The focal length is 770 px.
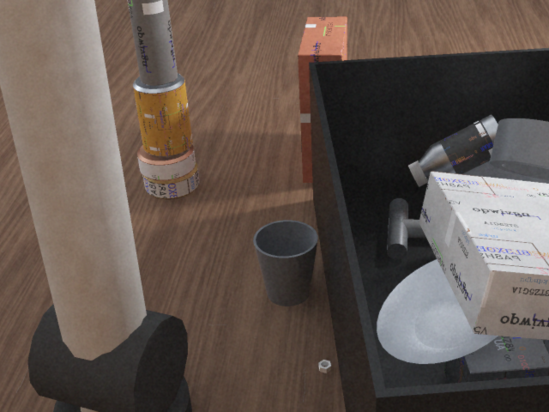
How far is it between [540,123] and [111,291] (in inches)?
18.90

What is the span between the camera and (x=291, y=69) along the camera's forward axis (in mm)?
1566

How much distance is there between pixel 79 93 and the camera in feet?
1.904

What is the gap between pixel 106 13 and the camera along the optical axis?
75.54 inches

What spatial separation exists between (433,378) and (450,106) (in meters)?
0.411

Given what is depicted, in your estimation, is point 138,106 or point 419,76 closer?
point 419,76

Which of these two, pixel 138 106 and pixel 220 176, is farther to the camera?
pixel 220 176

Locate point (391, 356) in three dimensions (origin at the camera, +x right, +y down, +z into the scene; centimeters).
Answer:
(13.2, 17.0, 86.2)

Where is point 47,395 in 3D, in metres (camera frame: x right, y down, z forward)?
(-0.218, 0.182, 0.744)

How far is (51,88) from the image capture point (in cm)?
56.9

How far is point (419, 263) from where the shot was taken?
100.2cm

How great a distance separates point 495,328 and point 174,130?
65.6cm

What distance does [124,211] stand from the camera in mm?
662

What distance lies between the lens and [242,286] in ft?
3.242

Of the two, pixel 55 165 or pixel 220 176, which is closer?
pixel 55 165

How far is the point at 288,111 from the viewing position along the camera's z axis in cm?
140.7

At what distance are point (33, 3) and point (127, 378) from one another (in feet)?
1.104
